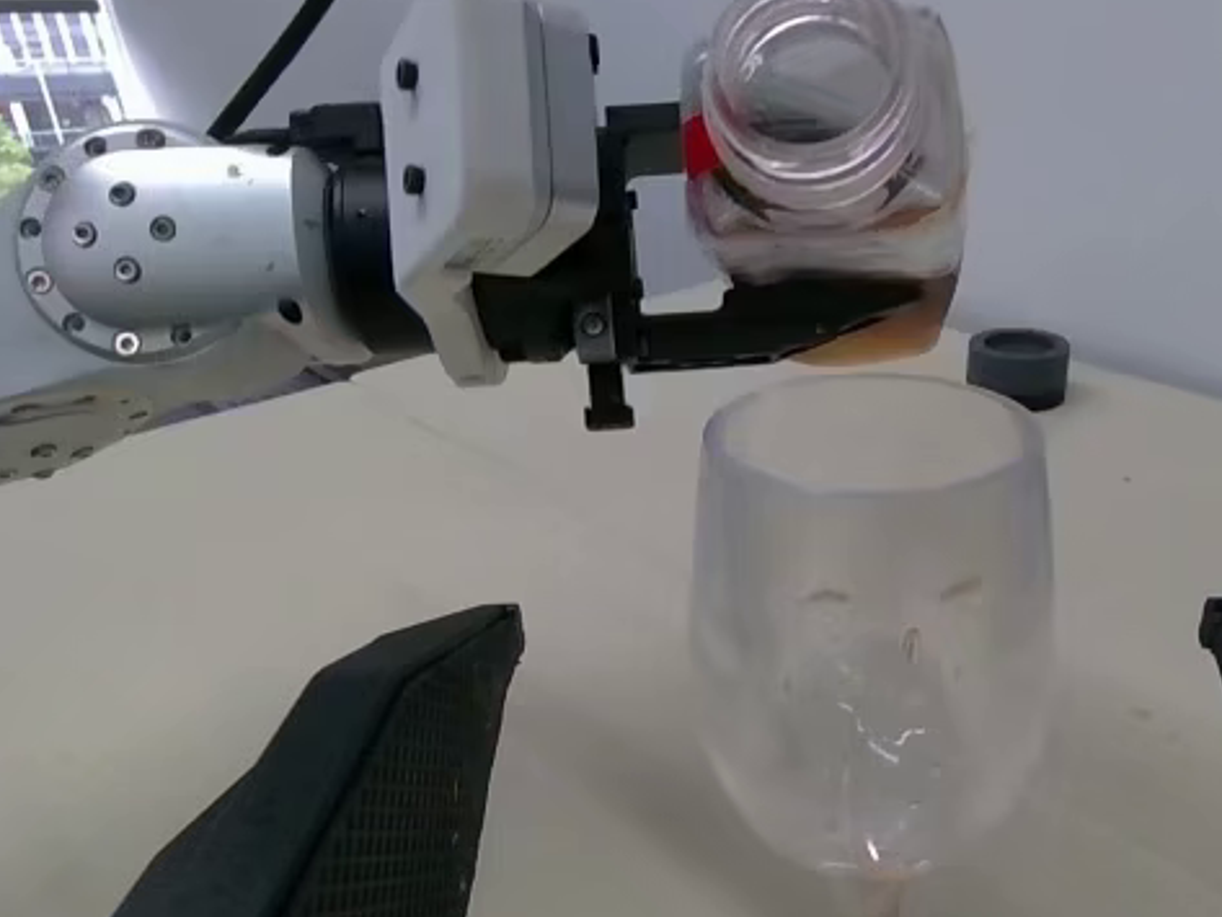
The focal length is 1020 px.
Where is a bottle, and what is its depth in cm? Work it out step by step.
Location: (822, 114)
Edges: (682, 90), (965, 172)
Apparent size = √((965 − 682)² + (172 − 90)²) = 295 px
True size ≈ 5.8 cm
Depth = focal length × true size / apparent size = 1020 × 5.8 / 295 = 20.1 cm
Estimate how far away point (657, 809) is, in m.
0.330
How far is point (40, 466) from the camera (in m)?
0.258
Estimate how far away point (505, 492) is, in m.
0.547
